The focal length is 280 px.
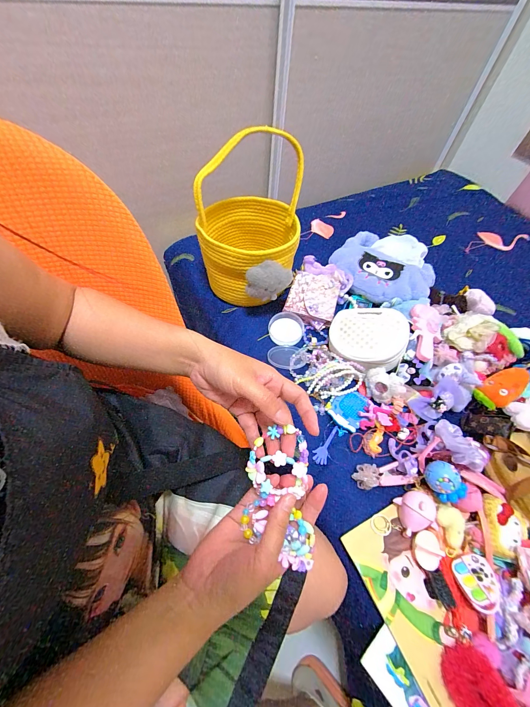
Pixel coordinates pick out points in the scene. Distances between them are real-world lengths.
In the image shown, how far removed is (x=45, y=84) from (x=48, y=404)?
0.722m

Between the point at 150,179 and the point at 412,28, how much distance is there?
75.4 centimetres

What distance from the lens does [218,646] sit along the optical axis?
1.135 ft

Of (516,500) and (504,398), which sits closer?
(516,500)

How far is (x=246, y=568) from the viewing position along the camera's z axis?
0.234m

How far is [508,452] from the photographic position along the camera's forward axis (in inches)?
18.31

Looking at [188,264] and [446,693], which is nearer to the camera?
[446,693]

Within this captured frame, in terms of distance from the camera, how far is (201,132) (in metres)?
0.766

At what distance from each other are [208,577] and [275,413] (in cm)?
15.0

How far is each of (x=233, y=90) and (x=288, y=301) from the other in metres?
0.593

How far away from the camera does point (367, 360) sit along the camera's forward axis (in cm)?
54.2

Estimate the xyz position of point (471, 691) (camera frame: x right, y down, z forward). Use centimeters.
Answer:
(25.4, 41.6, 34.0)

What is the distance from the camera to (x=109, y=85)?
59.9 centimetres

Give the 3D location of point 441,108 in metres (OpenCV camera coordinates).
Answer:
(0.599, -0.829, 0.935)

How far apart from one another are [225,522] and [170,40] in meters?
0.868

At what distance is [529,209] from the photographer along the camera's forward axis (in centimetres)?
95.2

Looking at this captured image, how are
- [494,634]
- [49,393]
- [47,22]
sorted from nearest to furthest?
[49,393], [494,634], [47,22]

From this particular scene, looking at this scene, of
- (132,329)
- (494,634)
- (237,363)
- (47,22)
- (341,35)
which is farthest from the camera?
(341,35)

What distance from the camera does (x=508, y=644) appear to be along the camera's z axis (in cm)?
35.9

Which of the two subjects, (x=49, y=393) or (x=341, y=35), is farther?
(x=341, y=35)

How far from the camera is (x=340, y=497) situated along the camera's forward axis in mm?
471

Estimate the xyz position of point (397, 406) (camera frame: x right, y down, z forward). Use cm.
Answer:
(25.8, 10.2, 53.8)

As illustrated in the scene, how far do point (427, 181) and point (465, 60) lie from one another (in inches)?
12.15
